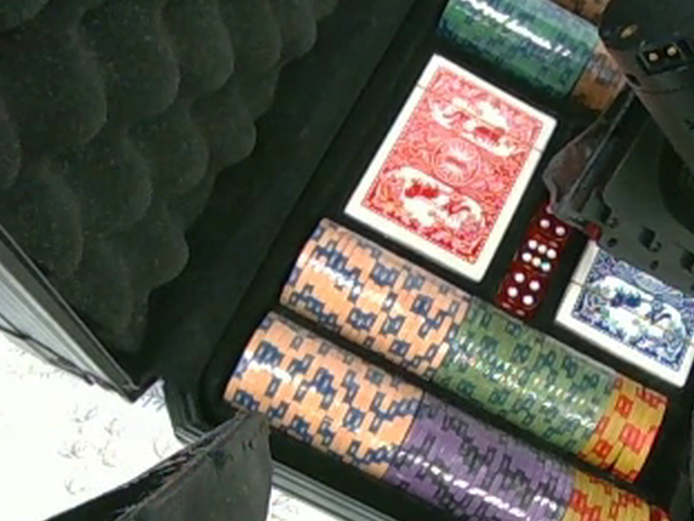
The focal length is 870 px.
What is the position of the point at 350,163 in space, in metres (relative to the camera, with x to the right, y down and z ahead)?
(0.002, -0.040, 0.376)

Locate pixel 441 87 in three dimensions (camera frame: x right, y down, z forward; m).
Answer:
(0.043, -0.078, 0.399)

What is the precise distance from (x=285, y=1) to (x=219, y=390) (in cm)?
14.1

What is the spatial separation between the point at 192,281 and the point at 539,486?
0.149 metres

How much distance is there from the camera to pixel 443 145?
390mm

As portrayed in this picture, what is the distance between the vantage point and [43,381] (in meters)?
0.364

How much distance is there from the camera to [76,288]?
0.257 metres

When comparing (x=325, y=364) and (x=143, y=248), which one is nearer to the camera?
(x=143, y=248)

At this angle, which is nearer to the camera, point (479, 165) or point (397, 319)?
point (397, 319)

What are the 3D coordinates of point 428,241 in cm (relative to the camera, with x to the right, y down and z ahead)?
(3.5, -0.8, 37.5)

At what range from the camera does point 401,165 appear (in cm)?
38.5

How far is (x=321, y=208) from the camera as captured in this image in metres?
0.363

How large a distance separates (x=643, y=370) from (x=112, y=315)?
221 mm

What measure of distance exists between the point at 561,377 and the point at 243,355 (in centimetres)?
12.3

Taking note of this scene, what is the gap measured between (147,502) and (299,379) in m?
0.223

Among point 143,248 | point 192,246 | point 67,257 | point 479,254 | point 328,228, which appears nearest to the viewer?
point 67,257

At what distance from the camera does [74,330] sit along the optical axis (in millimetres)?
231

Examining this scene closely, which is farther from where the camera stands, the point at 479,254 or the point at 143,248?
the point at 479,254

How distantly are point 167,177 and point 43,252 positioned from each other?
2.72 inches

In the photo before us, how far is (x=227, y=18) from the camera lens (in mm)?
285

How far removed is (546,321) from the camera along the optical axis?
1.212 ft

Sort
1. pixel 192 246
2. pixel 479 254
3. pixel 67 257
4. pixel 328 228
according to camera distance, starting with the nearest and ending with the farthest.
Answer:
pixel 67 257, pixel 192 246, pixel 328 228, pixel 479 254

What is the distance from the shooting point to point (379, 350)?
34.8cm
